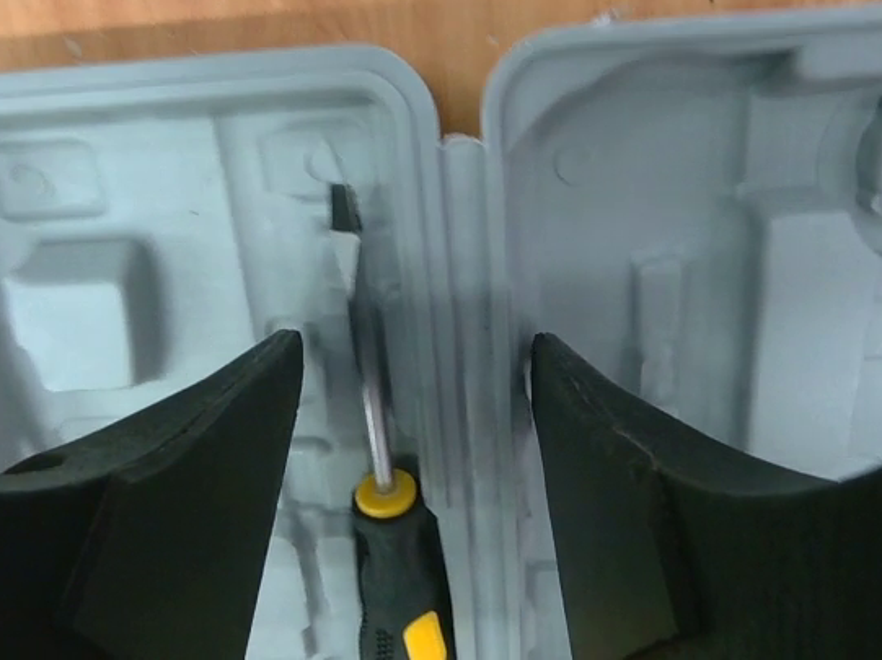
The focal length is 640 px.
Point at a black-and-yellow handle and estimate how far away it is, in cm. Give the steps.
Location: (405, 594)
Edge pixels: (359, 567), (442, 563)
Apparent size = sqrt((442 - 359)**2 + (567 - 563)**2) = 83 px
Physical size ~ 2.0 cm
Distance from the camera = focal length * physical size / apparent size = 640 * 2.0 / 83 = 15.4 cm
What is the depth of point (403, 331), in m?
0.136
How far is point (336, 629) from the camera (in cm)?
17.4
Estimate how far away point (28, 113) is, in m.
0.118
